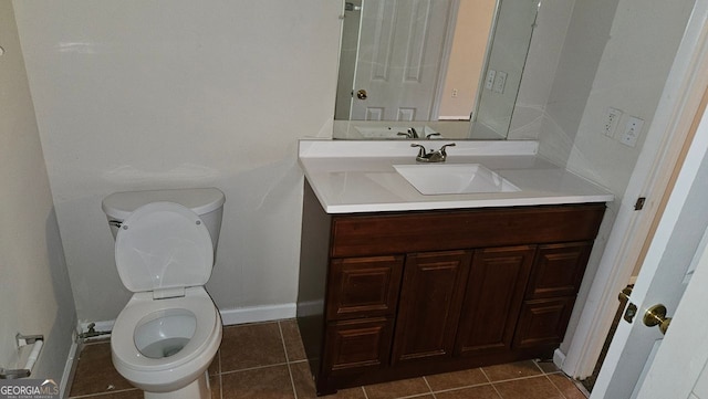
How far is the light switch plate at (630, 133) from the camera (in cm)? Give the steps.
Opposite edges: (637, 117), (626, 145)
Physical size ≈ 12.1 cm
Size in pixels = √((637 − 626)² + (145 − 117)²) = 30 px
Focal length ≈ 460 px
Distance = focal length × physical size ÷ size in pixels = 460 × 12.1 ÷ 30 = 185.5 cm
